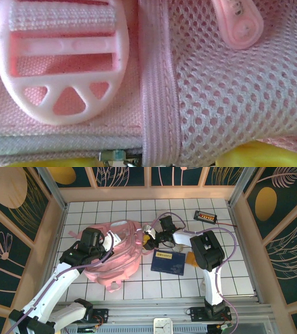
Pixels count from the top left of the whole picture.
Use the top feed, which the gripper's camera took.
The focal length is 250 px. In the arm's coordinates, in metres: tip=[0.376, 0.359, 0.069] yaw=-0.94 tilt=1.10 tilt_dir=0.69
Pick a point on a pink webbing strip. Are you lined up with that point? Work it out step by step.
Pink webbing strip: at (157, 89)
Spot straight below the gripper: (162, 146)
Gap right in the picture ≈ 0.003 m
Gap up in the picture ≈ 0.007 m
Picture right, in the arm's axes = (cos(yaw), sin(yaw)) = (cos(-0.94), sin(-0.94)) = (0.590, -0.808)
Picture up, in the arm's axes = (-sin(yaw), cos(yaw)) = (0.808, 0.590)
Move = gap right * picture right + gap up * picture up = 0.003 * (0.590, -0.808) + 0.007 * (0.808, 0.590) = (0.007, 0.002) m
New position = tip + move = (0.376, 0.359) + (0.007, 0.002) = (0.383, 0.361) m
Length of the move = sqrt(0.007^2 + 0.002^2) = 0.007 m
Lined up (within 0.02 m)? 0.007 < 0.02, so yes
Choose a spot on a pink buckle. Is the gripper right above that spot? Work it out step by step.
Pink buckle: at (61, 54)
Spot straight below the gripper: (162, 146)
Gap right in the picture ≈ -0.020 m
Gap up in the picture ≈ 0.011 m
Picture right, in the arm's axes = (cos(yaw), sin(yaw)) = (cos(-0.94), sin(-0.94)) = (0.590, -0.808)
Picture up, in the arm's axes = (-sin(yaw), cos(yaw)) = (0.808, 0.590)
Move = gap right * picture right + gap up * picture up = -0.020 * (0.590, -0.808) + 0.011 * (0.808, 0.590) = (-0.003, 0.023) m
New position = tip + move = (0.376, 0.359) + (-0.003, 0.023) = (0.373, 0.382) m
Length of the move = sqrt((-0.003)^2 + 0.023^2) = 0.023 m
Lined up (within 0.02 m)? 0.023 >= 0.02, so no
